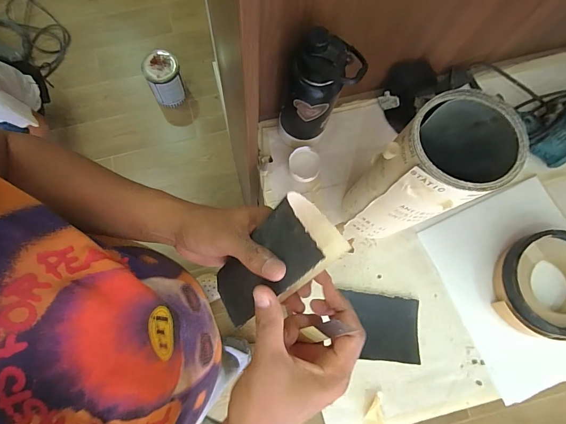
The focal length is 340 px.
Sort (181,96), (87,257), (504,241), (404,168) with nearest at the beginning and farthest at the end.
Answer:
(87,257) → (404,168) → (504,241) → (181,96)

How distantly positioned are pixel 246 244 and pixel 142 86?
5.402 ft

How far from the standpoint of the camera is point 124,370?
0.284 m

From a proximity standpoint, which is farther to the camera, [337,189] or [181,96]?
[181,96]

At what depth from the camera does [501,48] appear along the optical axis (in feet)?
2.389

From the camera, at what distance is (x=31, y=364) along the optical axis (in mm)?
211

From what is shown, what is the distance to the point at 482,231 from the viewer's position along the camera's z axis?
70.6 centimetres

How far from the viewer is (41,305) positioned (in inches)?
8.78

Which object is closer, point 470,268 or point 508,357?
point 508,357

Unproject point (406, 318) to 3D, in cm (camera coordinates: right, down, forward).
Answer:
(22.0, 19.3, 63.4)

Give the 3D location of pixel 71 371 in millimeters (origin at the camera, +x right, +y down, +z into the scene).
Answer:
(-159, 120, 240)

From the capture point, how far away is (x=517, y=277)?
621mm

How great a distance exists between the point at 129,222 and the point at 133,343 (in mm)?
121

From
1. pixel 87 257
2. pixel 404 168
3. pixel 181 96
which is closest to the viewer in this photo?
pixel 87 257

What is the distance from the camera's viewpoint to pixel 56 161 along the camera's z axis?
13.57 inches

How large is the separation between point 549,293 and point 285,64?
0.626 meters

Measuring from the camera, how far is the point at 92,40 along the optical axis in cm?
177.8

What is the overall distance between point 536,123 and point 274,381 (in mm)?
722

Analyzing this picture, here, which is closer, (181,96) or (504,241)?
(504,241)

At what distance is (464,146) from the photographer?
0.450 meters

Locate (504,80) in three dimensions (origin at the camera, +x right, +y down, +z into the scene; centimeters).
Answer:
(45.8, -27.5, 75.1)

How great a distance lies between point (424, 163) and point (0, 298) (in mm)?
381

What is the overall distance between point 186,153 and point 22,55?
1.155 meters
